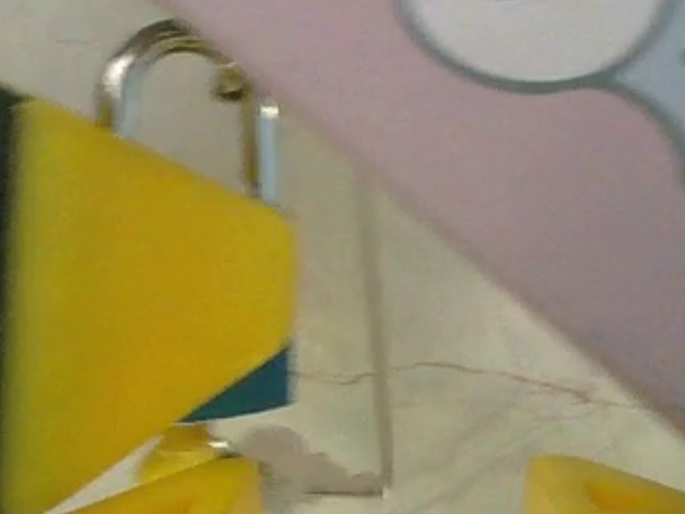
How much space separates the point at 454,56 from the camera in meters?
0.061

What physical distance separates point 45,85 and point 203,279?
10.3 cm

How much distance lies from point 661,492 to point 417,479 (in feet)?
0.211

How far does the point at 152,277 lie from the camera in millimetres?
82

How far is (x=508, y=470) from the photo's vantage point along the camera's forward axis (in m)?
0.136

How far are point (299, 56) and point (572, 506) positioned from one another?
0.150 feet

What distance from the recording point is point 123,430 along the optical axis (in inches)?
3.23

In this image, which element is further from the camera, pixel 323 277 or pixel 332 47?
pixel 323 277

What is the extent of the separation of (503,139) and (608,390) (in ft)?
0.265

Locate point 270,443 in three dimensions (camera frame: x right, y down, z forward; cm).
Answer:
(-1.2, 3.1, 15.0)

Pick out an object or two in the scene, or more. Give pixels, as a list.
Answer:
- silver shackle [170, 34]

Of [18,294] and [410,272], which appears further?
[410,272]

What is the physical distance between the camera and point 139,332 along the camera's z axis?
8.2cm

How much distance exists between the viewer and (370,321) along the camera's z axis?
145mm

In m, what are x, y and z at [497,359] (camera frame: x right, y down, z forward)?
(0.024, 0.016, 0.137)

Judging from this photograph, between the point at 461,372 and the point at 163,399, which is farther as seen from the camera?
the point at 461,372

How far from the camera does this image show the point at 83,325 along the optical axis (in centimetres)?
7.6

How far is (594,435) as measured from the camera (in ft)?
0.430
